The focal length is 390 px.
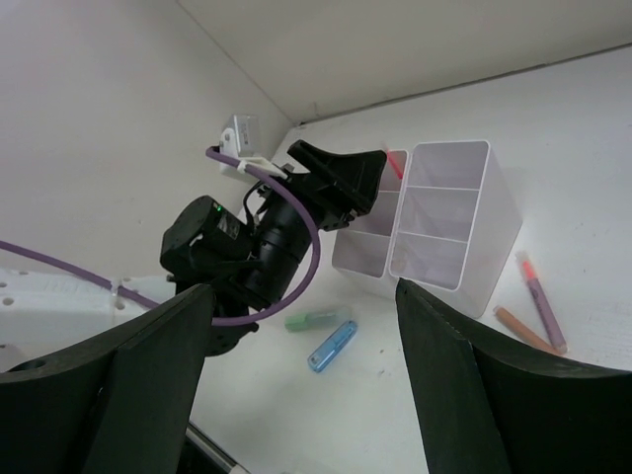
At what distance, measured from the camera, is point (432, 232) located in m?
0.50

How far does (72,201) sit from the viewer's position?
0.73 meters

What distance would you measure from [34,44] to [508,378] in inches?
35.36

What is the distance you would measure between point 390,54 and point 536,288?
0.52m

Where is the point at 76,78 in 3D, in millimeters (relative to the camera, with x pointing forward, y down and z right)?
(728, -305, -456)

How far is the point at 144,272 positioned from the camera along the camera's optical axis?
823 mm

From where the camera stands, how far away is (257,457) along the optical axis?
514 mm

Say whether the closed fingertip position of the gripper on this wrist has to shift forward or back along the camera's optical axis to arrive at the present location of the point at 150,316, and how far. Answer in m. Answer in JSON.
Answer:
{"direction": "back", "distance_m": 0.044}

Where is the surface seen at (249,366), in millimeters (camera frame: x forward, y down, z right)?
(621, 202, -109)

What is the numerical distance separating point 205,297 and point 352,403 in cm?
38.8

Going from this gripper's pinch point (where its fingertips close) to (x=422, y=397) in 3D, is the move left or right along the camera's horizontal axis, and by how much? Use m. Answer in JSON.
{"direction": "right", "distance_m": 0.036}

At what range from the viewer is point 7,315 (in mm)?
316

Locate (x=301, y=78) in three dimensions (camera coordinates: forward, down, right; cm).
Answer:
(89.5, -37.2, -3.8)

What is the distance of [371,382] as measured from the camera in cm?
47.3

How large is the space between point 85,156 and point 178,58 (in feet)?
0.99

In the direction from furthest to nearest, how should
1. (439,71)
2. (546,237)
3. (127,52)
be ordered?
1. (127,52)
2. (439,71)
3. (546,237)

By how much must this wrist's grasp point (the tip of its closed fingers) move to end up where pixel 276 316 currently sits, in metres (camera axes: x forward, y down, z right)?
(0.499, 0.108, -0.063)

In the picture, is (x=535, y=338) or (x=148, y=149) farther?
(x=148, y=149)

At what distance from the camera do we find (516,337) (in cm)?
40.1

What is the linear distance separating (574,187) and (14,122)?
2.837ft

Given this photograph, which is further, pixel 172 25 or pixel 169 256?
pixel 172 25

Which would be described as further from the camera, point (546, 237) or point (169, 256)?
point (546, 237)

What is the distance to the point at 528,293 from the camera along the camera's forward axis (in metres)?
0.42

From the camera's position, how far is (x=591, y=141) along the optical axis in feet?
1.55

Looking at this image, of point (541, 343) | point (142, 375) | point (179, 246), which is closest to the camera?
point (142, 375)

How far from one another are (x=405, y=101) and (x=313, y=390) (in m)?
0.57

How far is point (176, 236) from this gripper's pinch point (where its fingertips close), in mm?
216
